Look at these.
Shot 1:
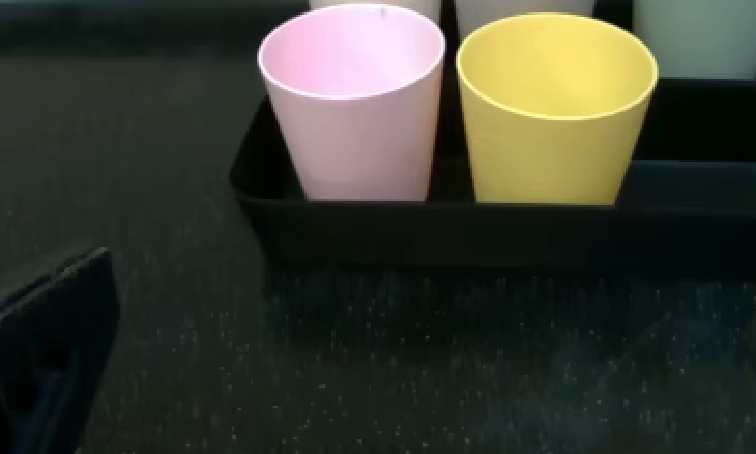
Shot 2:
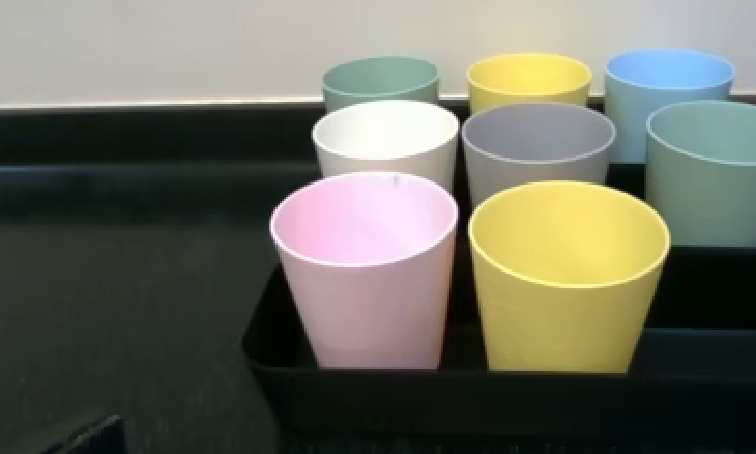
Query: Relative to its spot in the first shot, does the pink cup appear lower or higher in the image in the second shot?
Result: Lower.
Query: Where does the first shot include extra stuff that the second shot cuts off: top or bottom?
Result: Bottom.
